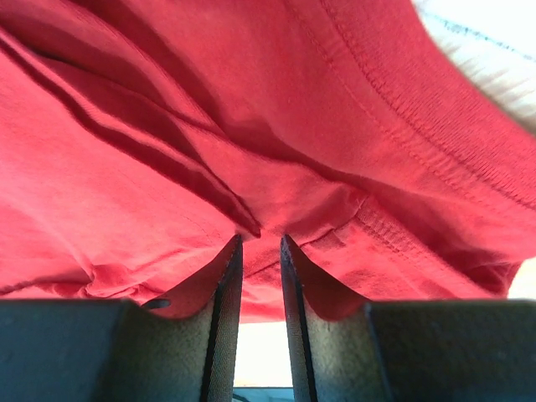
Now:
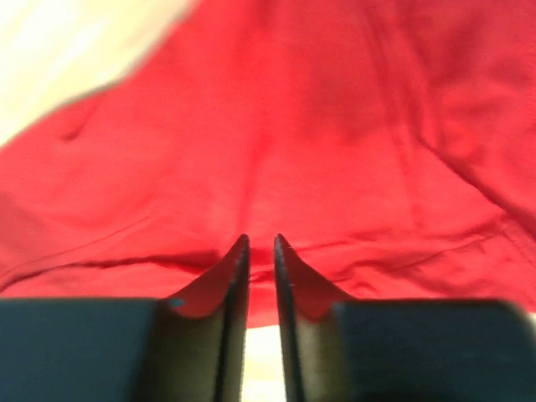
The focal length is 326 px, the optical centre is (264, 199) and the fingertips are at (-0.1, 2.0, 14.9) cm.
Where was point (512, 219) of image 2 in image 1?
[365, 198]
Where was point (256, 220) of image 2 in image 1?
[85, 237]
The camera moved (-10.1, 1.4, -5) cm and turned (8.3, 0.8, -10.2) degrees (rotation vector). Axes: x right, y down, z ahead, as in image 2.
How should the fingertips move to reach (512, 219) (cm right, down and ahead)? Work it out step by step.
Same point in image 1: (365, 198)
Lens distortion: small
Corrected for the turn = (365, 198) rotated by (-8.3, -0.8, 10.2) degrees = (356, 263)
Disparity in x = 356 − 512 = -156 px
Pixels from centre = 356 − 264 = 92 px
Depth = (focal length × move right − pixels from centre × move ahead) ÷ disparity = (326 × (-10.1) − 92 × (-5)) ÷ (-156) = (-3292.6 − (-460)) ÷ (-156) = -2832.6 ÷ (-156) = 18.2 cm
Right of the camera ≈ 14.2 cm
Down from the camera ≈ 1.1 cm
From the fingertips = (right, down, depth) − fingertips = (14.2, 1.1, 18.2) − (-0.1, 2.0, 14.9) = (14.3, -0.9, 3.3) cm
Is that point where the fingertips would close? no
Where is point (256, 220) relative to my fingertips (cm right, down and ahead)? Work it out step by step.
Same point in image 1: (85, 237)
Lens distortion: small
Corrected for the turn = (85, 237) rotated by (-8.3, -0.8, 10.2) degrees = (67, 252)
Disparity in x = 67 − 256 = -189 px
Pixels from centre = 67 − 264 = -197 px
Depth = (focal length × move right − pixels from centre × move ahead) ÷ disparity = (326 × (-10.1) − (-197) × (-5)) ÷ (-189) = (-3292.6 − 985) ÷ (-189) = -4277.6 ÷ (-189) = 22.6 cm
Right of the camera = (x − centre x) × depth ÷ focal length = (256 − 264) × 22.6 ÷ 326 = -0.6 cm
Down from the camera = (y − centre y) × depth ÷ focal length = (220 − 199) × 22.6 ÷ 326 = 1.5 cm
From the fingertips = (right, down, depth) − fingertips = (-0.6, 1.5, 22.6) − (-0.1, 2.0, 14.9) = (-0.5, -0.5, 7.7) cm
Is that point where the fingertips would close? no
